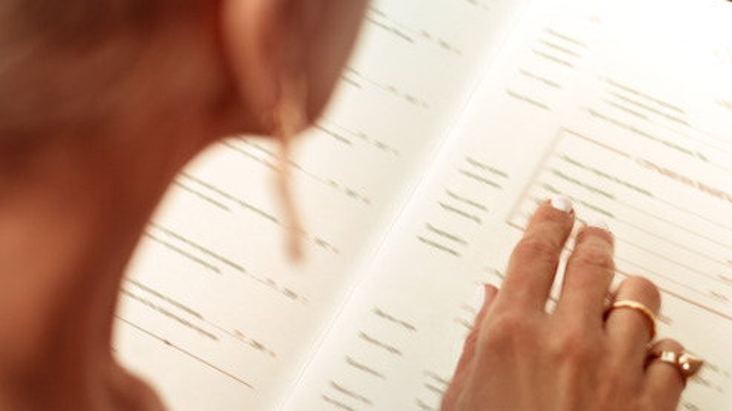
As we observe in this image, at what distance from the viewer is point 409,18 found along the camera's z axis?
0.67 metres

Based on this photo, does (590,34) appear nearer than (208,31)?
No

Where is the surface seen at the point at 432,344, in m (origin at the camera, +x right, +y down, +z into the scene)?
(0.04, 0.08, 0.57)

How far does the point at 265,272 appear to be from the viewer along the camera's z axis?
23.9 inches

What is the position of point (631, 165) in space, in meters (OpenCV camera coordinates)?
(0.16, -0.02, 0.60)

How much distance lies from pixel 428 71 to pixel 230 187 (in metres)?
0.14

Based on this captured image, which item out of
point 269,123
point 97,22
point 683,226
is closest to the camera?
point 97,22

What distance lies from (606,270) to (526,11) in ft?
0.66

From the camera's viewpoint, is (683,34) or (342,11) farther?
(683,34)

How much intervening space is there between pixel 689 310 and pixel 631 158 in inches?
3.9

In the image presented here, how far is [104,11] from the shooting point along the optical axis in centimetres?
26

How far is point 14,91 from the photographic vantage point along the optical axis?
0.89 feet

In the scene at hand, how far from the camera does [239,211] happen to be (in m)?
0.63

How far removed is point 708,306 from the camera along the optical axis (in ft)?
1.82

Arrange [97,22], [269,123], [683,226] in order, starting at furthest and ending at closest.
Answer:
[683,226] > [269,123] > [97,22]

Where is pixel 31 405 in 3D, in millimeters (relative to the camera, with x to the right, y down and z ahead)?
(-106, 64, 333)

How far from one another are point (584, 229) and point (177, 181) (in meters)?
0.25

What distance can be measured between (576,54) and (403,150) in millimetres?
127

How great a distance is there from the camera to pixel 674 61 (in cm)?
63

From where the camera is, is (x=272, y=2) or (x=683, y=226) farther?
(x=683, y=226)

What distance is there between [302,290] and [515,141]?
16 centimetres

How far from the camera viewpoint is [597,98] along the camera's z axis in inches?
24.7

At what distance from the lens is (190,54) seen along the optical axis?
30cm
